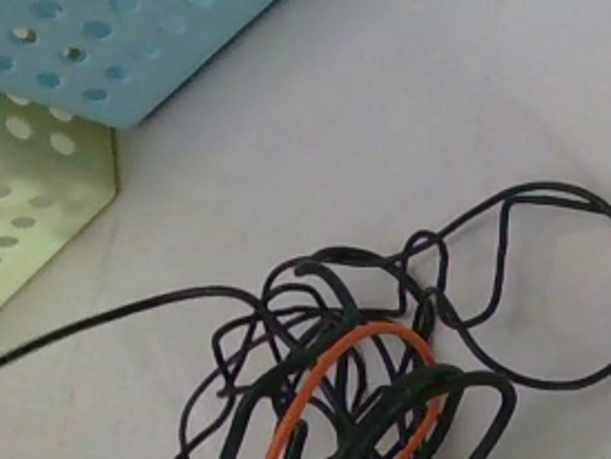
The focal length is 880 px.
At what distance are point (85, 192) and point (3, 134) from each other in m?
0.035

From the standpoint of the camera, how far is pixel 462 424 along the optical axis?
0.631ft

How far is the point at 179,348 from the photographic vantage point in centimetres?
29.0

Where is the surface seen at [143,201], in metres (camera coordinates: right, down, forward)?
(-0.056, -0.009, 0.329)

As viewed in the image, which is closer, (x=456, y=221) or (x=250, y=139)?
(x=456, y=221)

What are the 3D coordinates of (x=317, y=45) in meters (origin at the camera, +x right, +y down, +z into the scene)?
(0.005, -0.053, 0.270)

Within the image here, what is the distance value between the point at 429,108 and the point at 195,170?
0.345 feet

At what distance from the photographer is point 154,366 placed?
29.8cm

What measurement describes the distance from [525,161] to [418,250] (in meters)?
0.034

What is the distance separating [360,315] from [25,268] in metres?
0.199

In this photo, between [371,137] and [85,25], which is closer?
[371,137]

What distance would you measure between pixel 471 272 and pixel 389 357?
0.029m

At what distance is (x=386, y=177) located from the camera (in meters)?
0.233

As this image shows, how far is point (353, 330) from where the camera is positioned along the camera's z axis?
0.619 ft

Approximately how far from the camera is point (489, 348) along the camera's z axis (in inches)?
7.58

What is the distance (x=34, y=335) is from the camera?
0.373 m

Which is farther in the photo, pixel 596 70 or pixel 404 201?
pixel 404 201

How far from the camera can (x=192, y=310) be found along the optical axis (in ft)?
0.948

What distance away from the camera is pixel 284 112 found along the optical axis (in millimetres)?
275

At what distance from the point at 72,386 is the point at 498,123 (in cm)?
20.4

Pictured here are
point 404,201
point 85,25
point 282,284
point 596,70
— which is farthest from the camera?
point 85,25

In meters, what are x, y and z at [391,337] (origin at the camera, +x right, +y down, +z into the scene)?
(0.021, 0.026, 0.212)

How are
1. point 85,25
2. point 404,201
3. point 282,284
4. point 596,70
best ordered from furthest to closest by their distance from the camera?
point 85,25 → point 282,284 → point 404,201 → point 596,70
